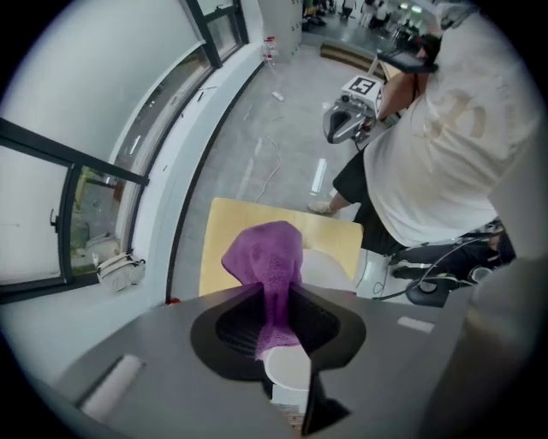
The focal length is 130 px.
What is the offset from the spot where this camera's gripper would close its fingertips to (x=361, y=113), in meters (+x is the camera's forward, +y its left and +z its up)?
(0.098, -0.193, 0.294)

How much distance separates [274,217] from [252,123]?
1419mm

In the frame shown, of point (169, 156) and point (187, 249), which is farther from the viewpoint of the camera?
point (187, 249)

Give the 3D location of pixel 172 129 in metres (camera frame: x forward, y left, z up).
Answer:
(0.929, 1.003, 0.902)

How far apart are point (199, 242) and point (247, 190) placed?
74.3 centimetres

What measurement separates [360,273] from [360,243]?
1.059 m

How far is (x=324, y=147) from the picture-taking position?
1.233 meters

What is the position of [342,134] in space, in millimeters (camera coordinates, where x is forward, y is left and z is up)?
(224, -145, 180)

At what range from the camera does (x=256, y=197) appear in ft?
4.076

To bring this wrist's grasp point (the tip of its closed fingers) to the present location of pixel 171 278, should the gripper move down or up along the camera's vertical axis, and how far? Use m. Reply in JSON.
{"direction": "down", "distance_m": 0.635}

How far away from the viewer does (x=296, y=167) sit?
1237 millimetres

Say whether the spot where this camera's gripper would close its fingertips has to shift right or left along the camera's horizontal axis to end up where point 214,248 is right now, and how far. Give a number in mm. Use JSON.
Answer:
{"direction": "left", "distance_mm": 235}

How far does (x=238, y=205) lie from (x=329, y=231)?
353 millimetres

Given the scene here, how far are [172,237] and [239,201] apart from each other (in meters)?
1.151

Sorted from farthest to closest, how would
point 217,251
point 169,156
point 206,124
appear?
point 206,124
point 169,156
point 217,251

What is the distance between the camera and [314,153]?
1235 millimetres

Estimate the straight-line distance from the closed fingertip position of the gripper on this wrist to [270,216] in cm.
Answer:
36.3

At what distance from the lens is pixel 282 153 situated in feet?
4.108

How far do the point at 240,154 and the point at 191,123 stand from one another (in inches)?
22.85

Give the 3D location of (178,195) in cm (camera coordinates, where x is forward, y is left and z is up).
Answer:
(108.2, 92.2, 23.0)

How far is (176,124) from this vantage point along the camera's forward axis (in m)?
0.930

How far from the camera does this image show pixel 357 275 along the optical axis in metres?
1.185

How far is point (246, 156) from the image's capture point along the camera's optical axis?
127.4cm

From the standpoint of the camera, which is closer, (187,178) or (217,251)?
(217,251)

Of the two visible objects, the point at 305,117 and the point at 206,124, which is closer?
the point at 206,124

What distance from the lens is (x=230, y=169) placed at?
1276mm

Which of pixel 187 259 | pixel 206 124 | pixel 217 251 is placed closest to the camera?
pixel 217 251
